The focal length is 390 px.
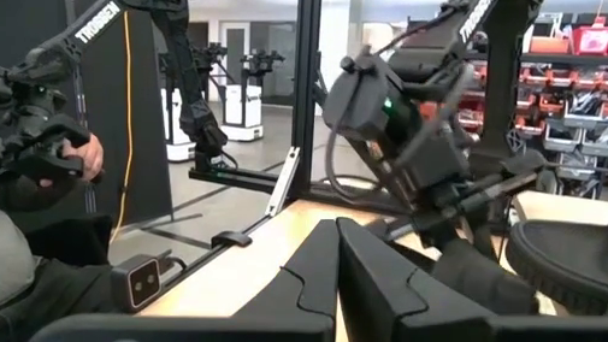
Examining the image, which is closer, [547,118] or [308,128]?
[308,128]

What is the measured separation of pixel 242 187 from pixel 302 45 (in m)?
0.350

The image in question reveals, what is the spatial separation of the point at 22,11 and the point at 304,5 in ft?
6.567

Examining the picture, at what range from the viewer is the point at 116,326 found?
0.034 m

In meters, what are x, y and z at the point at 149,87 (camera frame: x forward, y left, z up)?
(2.583, 1.040, 0.564)

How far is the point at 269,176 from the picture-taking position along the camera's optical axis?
88.1 cm

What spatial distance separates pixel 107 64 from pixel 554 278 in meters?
2.592

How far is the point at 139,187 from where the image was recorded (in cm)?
261.6

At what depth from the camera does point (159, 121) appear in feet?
8.793

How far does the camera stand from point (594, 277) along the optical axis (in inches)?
8.38

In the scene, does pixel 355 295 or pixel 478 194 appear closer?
pixel 355 295

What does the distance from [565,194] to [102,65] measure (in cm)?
267.6

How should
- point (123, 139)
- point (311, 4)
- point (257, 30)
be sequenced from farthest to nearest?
point (257, 30) > point (123, 139) > point (311, 4)

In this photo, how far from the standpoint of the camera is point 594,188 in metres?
1.937

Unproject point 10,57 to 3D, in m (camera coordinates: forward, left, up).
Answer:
(1.964, 1.531, 0.593)

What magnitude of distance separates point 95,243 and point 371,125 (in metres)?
0.876

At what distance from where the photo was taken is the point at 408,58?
41.8 centimetres

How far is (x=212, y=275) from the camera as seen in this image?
1.662ft

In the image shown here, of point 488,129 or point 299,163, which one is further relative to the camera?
point 299,163

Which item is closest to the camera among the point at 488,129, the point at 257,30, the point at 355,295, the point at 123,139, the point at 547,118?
the point at 355,295

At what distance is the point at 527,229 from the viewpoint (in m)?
0.267

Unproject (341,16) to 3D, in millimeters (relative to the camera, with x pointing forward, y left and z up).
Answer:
(4880, -468, 1954)

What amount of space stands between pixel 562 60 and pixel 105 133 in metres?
2.562
